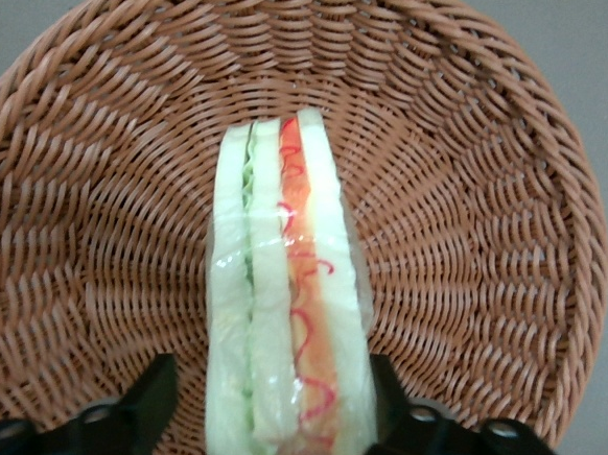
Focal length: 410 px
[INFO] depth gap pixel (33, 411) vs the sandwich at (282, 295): 63 millimeters
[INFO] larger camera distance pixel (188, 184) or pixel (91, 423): Pixel (188, 184)
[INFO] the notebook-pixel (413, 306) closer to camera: No notebook in view
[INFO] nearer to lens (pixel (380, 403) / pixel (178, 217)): Pixel (380, 403)
